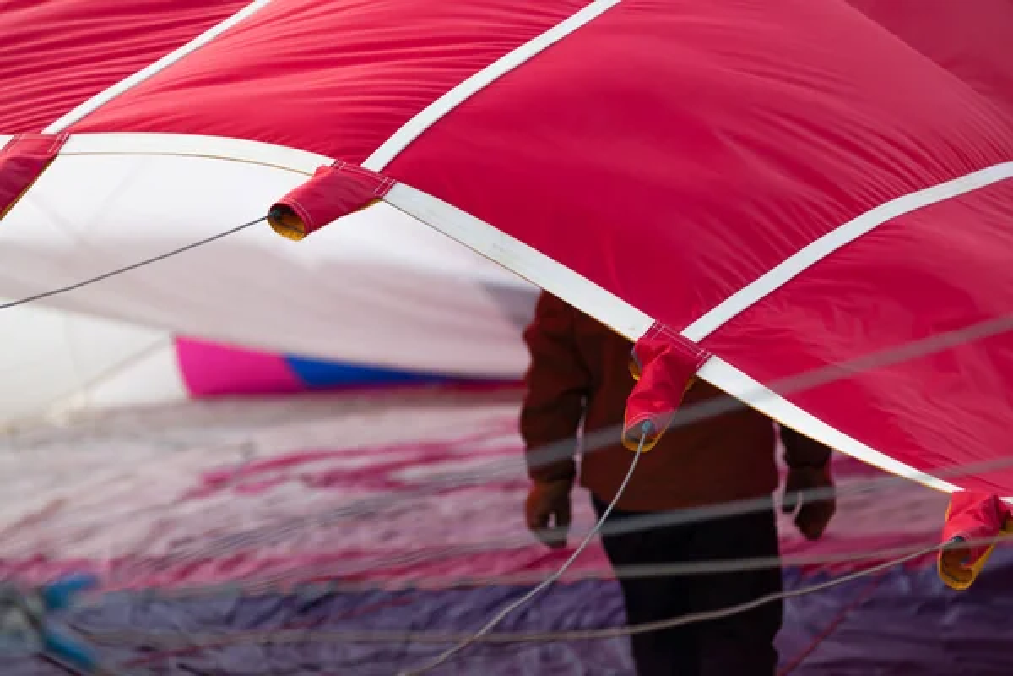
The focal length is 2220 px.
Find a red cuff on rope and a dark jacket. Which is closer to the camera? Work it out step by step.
Red cuff on rope: at (659, 384), depth ≈ 363.3 cm
Dark jacket: at (601, 403), depth ≈ 451.6 cm
Comparison: 363.3 < 451.6
Answer: red cuff on rope
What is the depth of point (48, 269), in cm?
668.8
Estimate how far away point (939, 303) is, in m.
3.857
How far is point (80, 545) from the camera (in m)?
6.242
